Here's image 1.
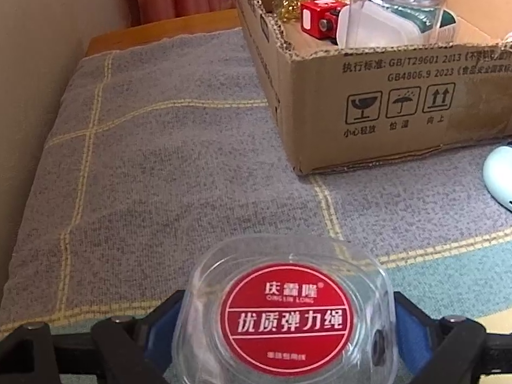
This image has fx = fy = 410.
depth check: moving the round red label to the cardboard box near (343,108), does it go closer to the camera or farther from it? farther
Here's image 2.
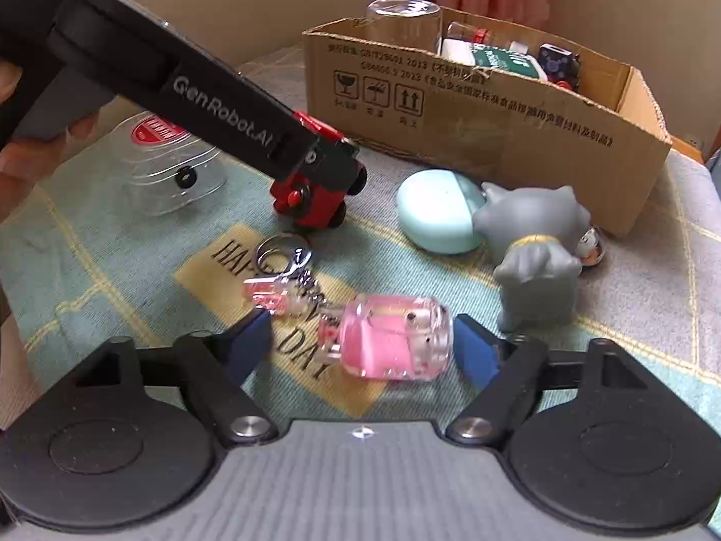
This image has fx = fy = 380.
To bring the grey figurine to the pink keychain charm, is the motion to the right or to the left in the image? left
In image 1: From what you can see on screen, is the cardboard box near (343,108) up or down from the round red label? up
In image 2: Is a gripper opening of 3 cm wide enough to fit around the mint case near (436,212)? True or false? false
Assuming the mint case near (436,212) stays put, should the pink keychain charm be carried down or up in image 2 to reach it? up
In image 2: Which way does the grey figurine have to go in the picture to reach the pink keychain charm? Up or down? down
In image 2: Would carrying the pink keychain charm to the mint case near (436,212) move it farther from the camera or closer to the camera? farther
